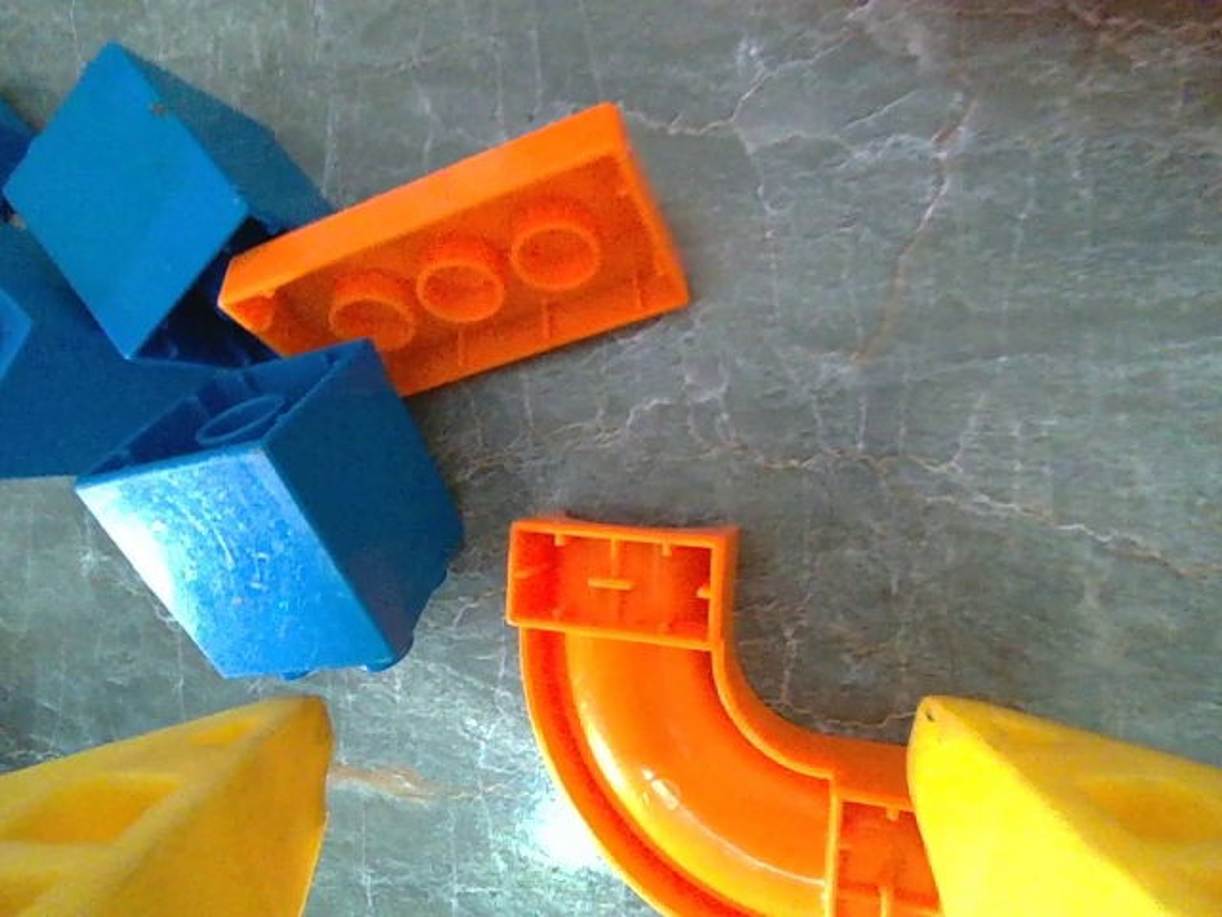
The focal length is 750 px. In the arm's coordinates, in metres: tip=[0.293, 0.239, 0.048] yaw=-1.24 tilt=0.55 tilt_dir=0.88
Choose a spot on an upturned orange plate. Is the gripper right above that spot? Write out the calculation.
Upturned orange plate: at (459, 258)
Spot straight below the gripper: (657, 690)
Error right in the picture: about -0.026 m
Error up in the picture: about 0.063 m
Picture right, in the arm's axes = (cos(yaw), sin(yaw)) = (cos(-1.24), sin(-1.24)) = (0.325, -0.946)
Picture up, in the arm's axes = (-sin(yaw), cos(yaw)) = (0.946, 0.325)
Move = error right * picture right + error up * picture up = -0.026 * (0.325, -0.946) + 0.063 * (0.946, 0.325) = (0.051, 0.045) m
New position = tip + move = (0.293, 0.239) + (0.051, 0.045) = (0.344, 0.284) m
Distance to move = sqrt(0.051^2 + 0.045^2) = 0.068 m
Lined up (within 0.02 m)? 0.068 >= 0.02, so no
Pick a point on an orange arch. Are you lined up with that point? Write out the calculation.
Orange arch: at (642, 736)
Spot straight below the gripper: (657, 690)
Error right in the picture: about -0.003 m
Error up in the picture: about -0.008 m
Picture right, in the arm's axes = (cos(yaw), sin(yaw)) = (cos(-1.24), sin(-1.24)) = (0.325, -0.946)
Picture up, in the arm's axes = (-sin(yaw), cos(yaw)) = (0.946, 0.325)
Move = error right * picture right + error up * picture up = -0.003 * (0.325, -0.946) + (-0.008) * (0.946, 0.325) = (-0.009, 0.000) m
New position = tip + move = (0.293, 0.239) + (-0.009, 0.000) = (0.284, 0.239) m
Distance to move = sqrt((-0.009)^2 + 0.000^2) = 0.009 m
Lined up (within 0.02 m)? 0.009 < 0.02, so yes
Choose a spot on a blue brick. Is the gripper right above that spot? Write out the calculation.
Blue brick: at (268, 507)
Spot straight below the gripper: (657, 690)
Error right in the picture: about -0.043 m
Error up in the picture: about 0.029 m
Picture right, in the arm's axes = (cos(yaw), sin(yaw)) = (cos(-1.24), sin(-1.24)) = (0.325, -0.946)
Picture up, in the arm's axes = (-sin(yaw), cos(yaw)) = (0.946, 0.325)
Move = error right * picture right + error up * picture up = -0.043 * (0.325, -0.946) + 0.029 * (0.946, 0.325) = (0.013, 0.050) m
New position = tip + move = (0.293, 0.239) + (0.013, 0.050) = (0.306, 0.289) m
Distance to move = sqrt(0.013^2 + 0.050^2) = 0.052 m
Lined up (within 0.02 m)? 0.052 >= 0.02, so no
